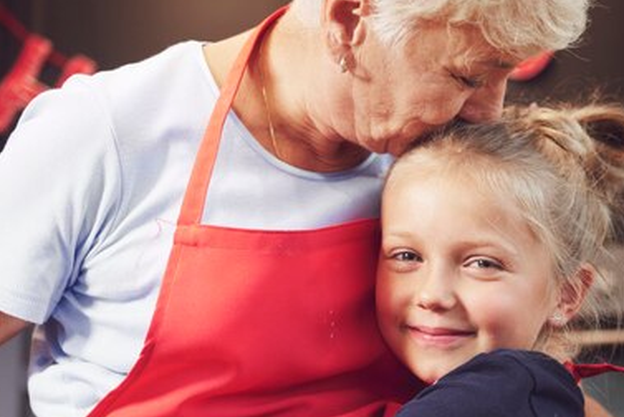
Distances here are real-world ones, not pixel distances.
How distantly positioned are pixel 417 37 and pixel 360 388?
14.0 inches

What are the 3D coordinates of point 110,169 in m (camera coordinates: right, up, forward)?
(-0.19, 0.04, 1.04)

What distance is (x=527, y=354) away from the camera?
0.99 m

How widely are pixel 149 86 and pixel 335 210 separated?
22 centimetres

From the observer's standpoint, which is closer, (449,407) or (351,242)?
(449,407)

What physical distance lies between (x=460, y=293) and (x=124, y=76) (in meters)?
0.38

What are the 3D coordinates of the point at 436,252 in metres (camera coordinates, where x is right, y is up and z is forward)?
(0.12, -0.04, 1.08)

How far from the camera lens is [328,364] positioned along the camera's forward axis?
3.56 feet

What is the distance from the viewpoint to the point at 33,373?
1120 mm

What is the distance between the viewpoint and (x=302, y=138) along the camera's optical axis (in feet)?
3.80

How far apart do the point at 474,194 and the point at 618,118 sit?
269 mm

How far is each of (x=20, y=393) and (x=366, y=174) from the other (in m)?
1.27

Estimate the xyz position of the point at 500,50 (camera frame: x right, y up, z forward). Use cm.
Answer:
(17, 14, 103)

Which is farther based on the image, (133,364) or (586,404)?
(586,404)

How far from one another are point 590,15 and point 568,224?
1238 millimetres

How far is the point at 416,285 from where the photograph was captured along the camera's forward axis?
1084 mm

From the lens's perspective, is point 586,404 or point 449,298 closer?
point 449,298

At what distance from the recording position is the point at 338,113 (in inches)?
43.9

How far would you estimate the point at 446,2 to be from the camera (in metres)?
1.01

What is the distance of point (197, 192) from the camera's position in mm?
1066

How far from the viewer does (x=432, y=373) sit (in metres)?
1.07
